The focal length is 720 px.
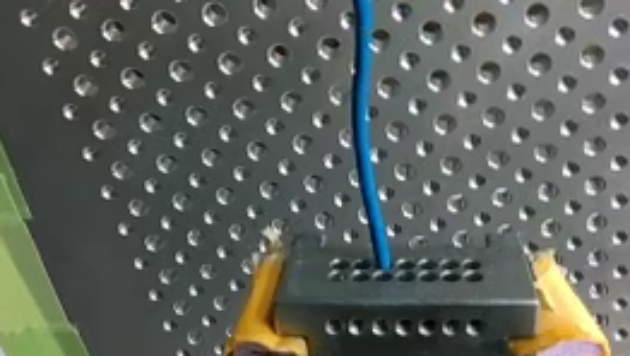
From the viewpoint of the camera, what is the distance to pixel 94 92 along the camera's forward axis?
30.5 centimetres

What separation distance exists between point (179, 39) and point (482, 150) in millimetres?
130

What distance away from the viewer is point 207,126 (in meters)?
0.307

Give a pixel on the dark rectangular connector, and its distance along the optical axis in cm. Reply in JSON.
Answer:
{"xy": [409, 280], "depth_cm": 11.8}

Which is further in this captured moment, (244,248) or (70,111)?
(244,248)

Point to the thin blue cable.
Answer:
(361, 90)

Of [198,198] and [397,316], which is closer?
[397,316]

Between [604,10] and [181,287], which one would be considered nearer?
[604,10]

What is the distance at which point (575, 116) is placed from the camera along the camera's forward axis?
28.7 cm

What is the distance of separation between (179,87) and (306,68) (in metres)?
0.052

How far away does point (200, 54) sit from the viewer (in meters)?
0.290

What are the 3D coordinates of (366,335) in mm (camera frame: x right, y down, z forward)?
(8, 25, 113)

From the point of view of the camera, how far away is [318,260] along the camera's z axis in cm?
12.3

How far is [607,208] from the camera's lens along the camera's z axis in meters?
0.309

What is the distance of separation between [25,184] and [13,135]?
0.024 metres

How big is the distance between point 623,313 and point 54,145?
27.2cm

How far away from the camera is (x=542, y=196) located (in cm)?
31.1

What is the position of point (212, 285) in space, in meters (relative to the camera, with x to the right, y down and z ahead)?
(-0.049, 0.051, 0.354)

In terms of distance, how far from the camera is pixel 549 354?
11.1 centimetres
